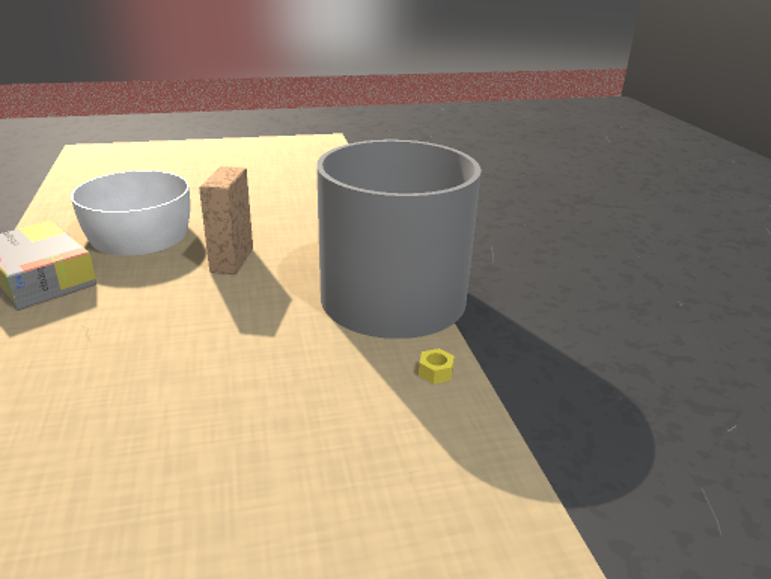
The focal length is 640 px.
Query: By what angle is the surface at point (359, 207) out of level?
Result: Approx. 90 deg
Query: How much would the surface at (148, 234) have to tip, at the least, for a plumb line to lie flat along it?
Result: Approx. 10 deg
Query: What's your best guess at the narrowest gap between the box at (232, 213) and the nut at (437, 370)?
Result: Approx. 5.5 in
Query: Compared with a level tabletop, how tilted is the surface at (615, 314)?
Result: Approx. 0 deg
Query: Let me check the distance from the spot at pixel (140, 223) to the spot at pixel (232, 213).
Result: Approx. 2.6 in
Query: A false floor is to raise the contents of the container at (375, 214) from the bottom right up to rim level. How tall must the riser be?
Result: Approx. 3.1 in
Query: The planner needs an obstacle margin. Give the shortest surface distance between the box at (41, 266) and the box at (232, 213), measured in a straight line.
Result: Approx. 2.6 in
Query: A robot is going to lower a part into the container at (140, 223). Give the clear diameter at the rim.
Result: Approx. 2.8 in
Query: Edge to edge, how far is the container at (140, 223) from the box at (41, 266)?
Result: Approx. 0.5 in
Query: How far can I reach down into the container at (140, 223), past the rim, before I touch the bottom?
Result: Approx. 1.2 in
